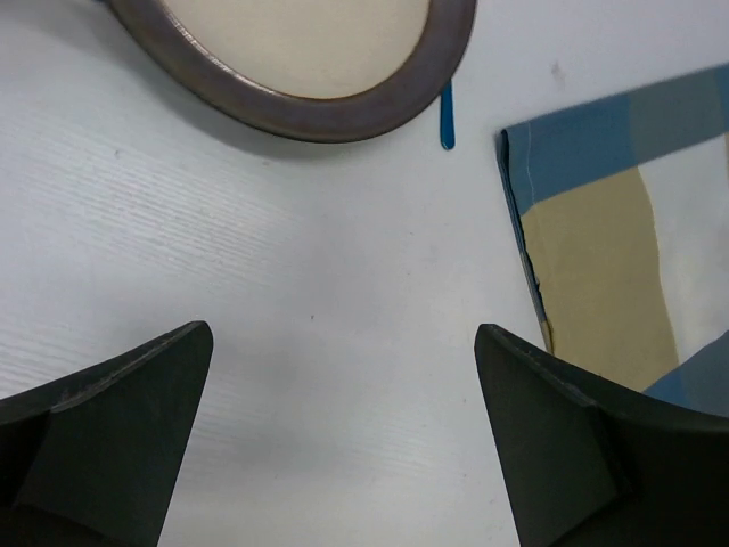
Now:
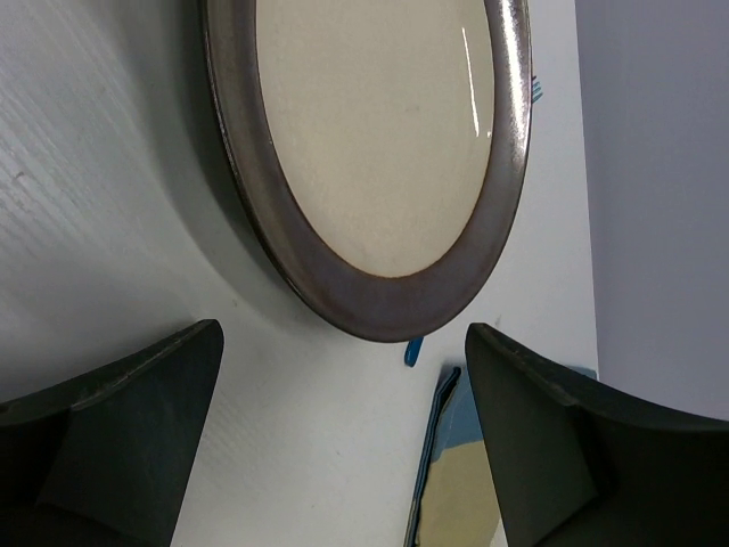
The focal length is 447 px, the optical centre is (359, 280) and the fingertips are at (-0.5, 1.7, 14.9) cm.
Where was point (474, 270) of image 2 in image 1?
[450, 41]
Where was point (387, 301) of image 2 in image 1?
[369, 108]
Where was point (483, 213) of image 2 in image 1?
out of view
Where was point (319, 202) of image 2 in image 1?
[280, 72]
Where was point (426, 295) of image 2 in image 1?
[409, 86]
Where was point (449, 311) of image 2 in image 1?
[433, 88]
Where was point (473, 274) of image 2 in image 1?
[450, 44]
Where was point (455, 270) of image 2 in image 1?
[432, 51]
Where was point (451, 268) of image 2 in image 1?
[428, 52]
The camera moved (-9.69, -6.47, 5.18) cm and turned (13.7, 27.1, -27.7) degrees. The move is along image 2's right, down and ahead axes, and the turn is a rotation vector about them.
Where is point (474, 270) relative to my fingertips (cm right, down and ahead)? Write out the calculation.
Match in image 1: (450, 41)
Lens distortion: small
With the camera's turn undone = (450, 41) rotated by (-13.7, -27.1, 27.7) degrees = (310, 180)
Disparity in x = 310 - 474 = -164 px
Pixels from centre = 310 - 359 = -49 px
Depth = (focal length * move right - pixels from centre * move ahead) / disparity = (447 * (-9.69) - (-49) * 5.18) / (-164) = (-4331.43 - (-253.82)) / (-164) = -4077.61 / (-164) = 24.9 cm
Right of the camera = (x - centre x) * depth / focal length = (474 - 359) * 24.9 / 447 = 6.4 cm
Down from the camera = (y - centre y) * depth / focal length = (270 - 280) * 24.9 / 447 = -0.6 cm
Offset = (right, down, depth) - fingertips = (6.4, -0.6, 24.9) - (-0.5, 1.7, 14.9) = (6.9, -2.3, 10.0) cm
Between the fingers? no
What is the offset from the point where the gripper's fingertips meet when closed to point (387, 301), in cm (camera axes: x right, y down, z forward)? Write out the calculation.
Match in image 1: (369, 108)
Lens distortion: small
With the camera's turn undone = (369, 108) rotated by (-13.7, -27.1, 27.7) degrees = (215, 186)
Disparity in x = 215 - 387 = -172 px
Pixels from centre = 215 - 359 = -144 px
Depth = (focal length * move right - pixels from centre * move ahead) / disparity = (447 * (-9.69) - (-144) * 5.18) / (-172) = (-4331.43 - (-745.92)) / (-172) = -3585.51 / (-172) = 20.8 cm
Right of the camera = (x - centre x) * depth / focal length = (387 - 359) * 20.8 / 447 = 1.3 cm
Down from the camera = (y - centre y) * depth / focal length = (301 - 280) * 20.8 / 447 = 1.0 cm
Offset = (right, down, depth) - fingertips = (1.3, 1.0, 20.8) - (-0.5, 1.7, 14.9) = (1.8, -0.7, 5.9) cm
Between the fingers? no
